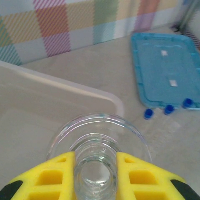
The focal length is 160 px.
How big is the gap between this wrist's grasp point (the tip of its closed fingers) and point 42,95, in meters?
0.287

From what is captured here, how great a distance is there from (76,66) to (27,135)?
0.271m

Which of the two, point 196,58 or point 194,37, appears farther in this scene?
point 194,37

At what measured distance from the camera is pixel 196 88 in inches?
21.00

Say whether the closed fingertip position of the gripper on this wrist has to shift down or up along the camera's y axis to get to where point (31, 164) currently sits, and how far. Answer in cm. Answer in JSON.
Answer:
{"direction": "down", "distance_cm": 11.7}

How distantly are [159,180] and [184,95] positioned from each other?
0.517 meters

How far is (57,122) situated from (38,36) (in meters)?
0.274

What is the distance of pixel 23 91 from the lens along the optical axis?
358mm

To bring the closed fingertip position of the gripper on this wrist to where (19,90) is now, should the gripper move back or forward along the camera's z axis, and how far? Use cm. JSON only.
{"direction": "forward", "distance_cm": 26.9}

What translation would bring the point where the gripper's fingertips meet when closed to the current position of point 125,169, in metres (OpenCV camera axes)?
(0.013, -0.006, -0.022)

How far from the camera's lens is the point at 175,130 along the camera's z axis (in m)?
0.456

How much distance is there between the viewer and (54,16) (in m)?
0.468

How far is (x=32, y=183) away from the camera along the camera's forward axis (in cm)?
6.0

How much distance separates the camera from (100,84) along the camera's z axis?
52.2cm

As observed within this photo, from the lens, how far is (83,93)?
0.975ft

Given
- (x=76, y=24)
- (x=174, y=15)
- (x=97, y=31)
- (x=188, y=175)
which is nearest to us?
(x=188, y=175)

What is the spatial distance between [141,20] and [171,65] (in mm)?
211

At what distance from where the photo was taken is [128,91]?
1.690 feet

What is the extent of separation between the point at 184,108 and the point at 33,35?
504 millimetres

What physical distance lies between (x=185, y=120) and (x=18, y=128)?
0.464 m

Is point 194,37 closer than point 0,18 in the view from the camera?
No

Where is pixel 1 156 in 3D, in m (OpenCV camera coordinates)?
(-0.237, 0.135, 0.381)

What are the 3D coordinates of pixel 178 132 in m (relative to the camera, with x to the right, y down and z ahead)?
(0.217, 0.090, 0.454)

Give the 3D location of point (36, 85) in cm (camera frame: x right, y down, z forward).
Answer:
(-12.7, -3.0, 32.3)

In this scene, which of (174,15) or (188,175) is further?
(174,15)

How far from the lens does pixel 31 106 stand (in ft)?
1.338

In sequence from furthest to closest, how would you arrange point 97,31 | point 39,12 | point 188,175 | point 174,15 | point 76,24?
point 174,15 → point 97,31 → point 76,24 → point 39,12 → point 188,175
